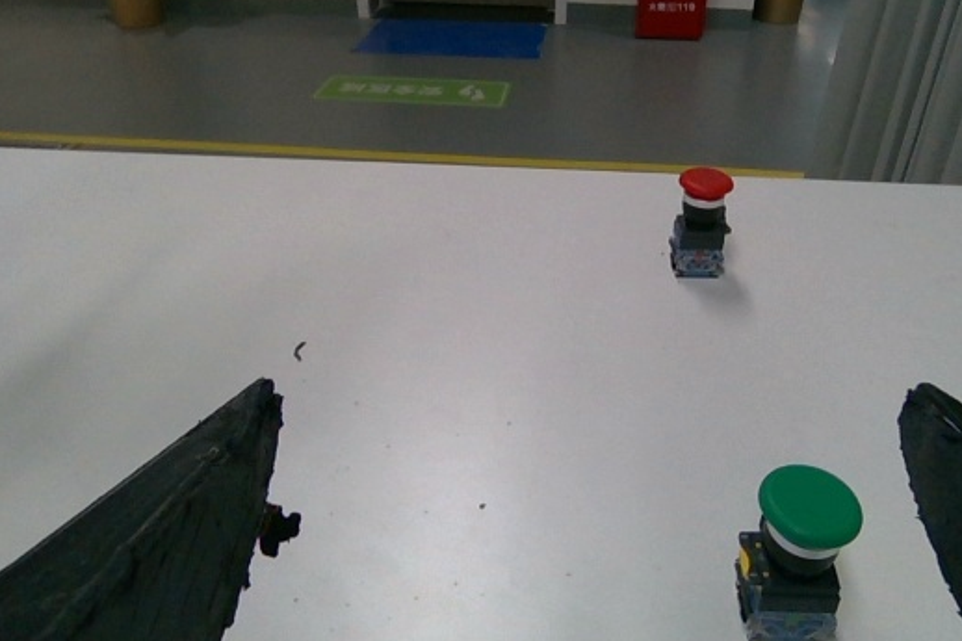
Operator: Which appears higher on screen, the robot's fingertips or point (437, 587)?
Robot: the robot's fingertips
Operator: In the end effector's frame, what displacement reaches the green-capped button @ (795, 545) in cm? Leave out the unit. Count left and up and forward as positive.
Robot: -9.3, -16.2, +10.0
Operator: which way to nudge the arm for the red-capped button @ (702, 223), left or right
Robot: right
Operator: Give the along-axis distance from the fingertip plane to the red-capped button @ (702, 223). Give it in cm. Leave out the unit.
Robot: 37.5
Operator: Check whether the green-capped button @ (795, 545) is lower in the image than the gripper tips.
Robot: yes
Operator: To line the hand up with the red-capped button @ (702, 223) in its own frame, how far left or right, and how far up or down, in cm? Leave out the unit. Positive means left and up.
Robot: -12.0, -18.1
